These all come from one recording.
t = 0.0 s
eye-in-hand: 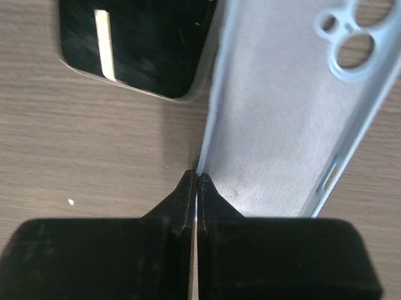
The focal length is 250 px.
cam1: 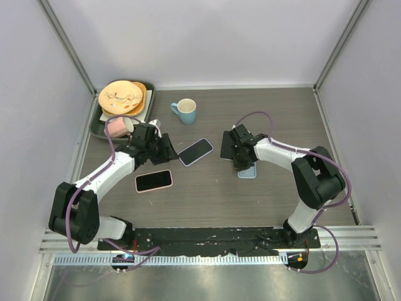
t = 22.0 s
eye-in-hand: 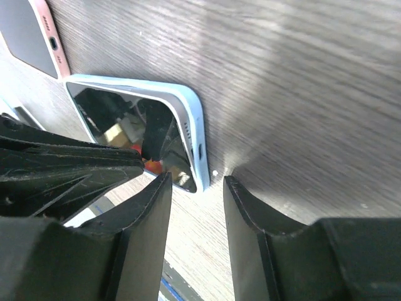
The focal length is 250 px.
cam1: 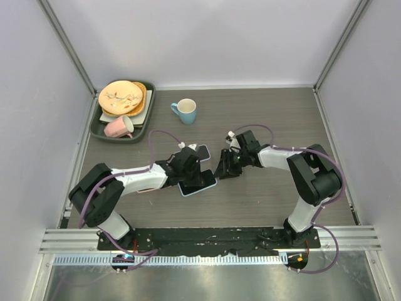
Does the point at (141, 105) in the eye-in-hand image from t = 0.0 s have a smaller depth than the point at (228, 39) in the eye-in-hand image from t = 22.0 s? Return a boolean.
False
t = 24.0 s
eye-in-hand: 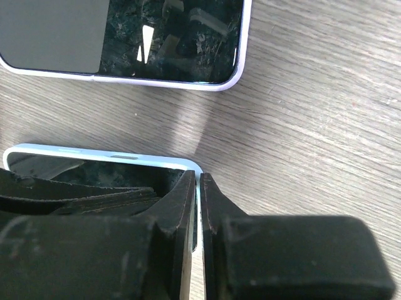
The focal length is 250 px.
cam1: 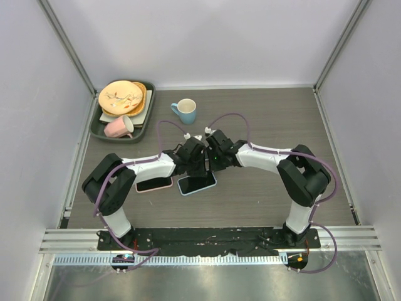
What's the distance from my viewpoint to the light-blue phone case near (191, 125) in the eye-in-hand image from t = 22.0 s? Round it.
14 cm
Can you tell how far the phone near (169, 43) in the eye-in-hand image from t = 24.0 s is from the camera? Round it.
12 cm
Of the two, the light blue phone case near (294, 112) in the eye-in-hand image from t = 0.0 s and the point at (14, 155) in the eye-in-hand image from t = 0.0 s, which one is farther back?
The point at (14, 155) in the eye-in-hand image from t = 0.0 s
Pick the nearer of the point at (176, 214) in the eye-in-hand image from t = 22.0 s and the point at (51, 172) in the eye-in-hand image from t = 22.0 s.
The point at (51, 172) in the eye-in-hand image from t = 22.0 s
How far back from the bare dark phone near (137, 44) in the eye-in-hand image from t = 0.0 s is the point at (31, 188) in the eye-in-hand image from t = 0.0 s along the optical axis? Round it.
6 cm
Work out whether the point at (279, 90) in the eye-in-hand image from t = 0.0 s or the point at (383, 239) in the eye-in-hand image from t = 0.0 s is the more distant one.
The point at (383, 239) in the eye-in-hand image from t = 0.0 s
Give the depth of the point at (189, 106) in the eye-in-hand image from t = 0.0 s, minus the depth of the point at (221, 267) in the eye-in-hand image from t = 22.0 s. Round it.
-8 cm
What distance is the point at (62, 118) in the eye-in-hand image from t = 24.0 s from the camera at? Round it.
17 cm
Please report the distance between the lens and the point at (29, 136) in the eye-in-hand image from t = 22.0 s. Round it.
14 cm
